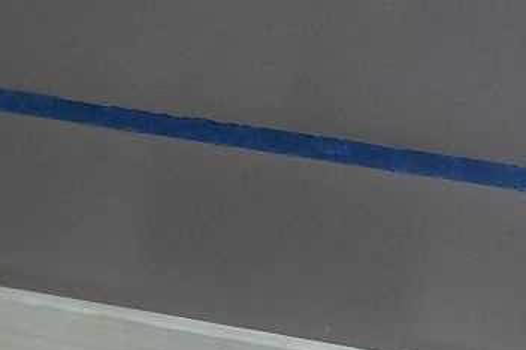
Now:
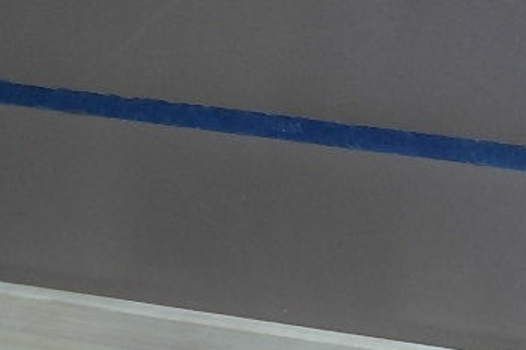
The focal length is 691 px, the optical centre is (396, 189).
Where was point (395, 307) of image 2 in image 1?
[436, 329]
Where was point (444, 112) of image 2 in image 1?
[490, 138]
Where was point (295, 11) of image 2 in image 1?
[344, 35]
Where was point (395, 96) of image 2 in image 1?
[441, 121]
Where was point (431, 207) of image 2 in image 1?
[474, 231]
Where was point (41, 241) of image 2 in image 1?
[88, 255]
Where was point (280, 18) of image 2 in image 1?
[329, 42]
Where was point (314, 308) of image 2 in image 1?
[356, 328]
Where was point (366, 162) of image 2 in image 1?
[411, 185]
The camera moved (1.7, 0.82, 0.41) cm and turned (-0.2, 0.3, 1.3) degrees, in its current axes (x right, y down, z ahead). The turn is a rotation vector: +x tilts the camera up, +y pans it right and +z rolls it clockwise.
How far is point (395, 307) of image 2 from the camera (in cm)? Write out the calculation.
In image 1: (436, 329)
Lens distortion: small
With the camera's turn undone = (436, 329) rotated by (0.2, -0.3, -1.3) degrees = (435, 326)
Shift in x = 435 - 395 = 40 px
Pixels from centre = 435 - 396 = 39 px
Depth = (focal length × move right - pixels from centre × move ahead) / shift = (691 × 1.7 - 39 × 0.41) / 40 = (1174.7 - 15.99) / 40 = 1158.71 / 40 = 29.0 cm
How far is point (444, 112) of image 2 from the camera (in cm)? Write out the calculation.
In image 1: (490, 138)
Lens distortion: small
With the camera's turn undone = (490, 138) rotated by (0.2, -0.3, -1.3) degrees = (485, 134)
Shift in x = 485 - 444 = 41 px
Pixels from centre = 485 - 396 = 89 px
Depth = (focal length × move right - pixels from centre × move ahead) / shift = (691 × 1.7 - 89 × 0.41) / 41 = (1174.7 - 36.49) / 41 = 1138.21 / 41 = 27.8 cm
